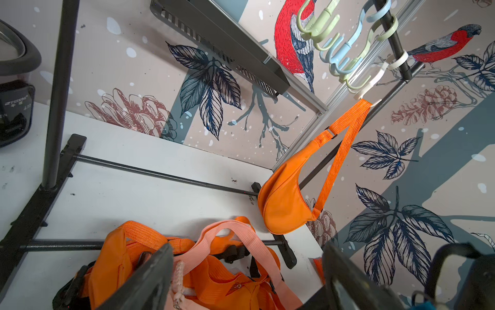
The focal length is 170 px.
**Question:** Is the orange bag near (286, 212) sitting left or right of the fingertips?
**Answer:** right

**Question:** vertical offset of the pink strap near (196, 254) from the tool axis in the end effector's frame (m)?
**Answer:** down by 0.223 m

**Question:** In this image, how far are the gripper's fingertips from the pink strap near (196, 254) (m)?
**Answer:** approximately 0.284 m

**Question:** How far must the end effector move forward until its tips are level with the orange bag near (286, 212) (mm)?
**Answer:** approximately 289 mm

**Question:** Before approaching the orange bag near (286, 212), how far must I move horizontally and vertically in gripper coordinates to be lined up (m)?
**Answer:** right by 0.109 m; down by 0.263 m

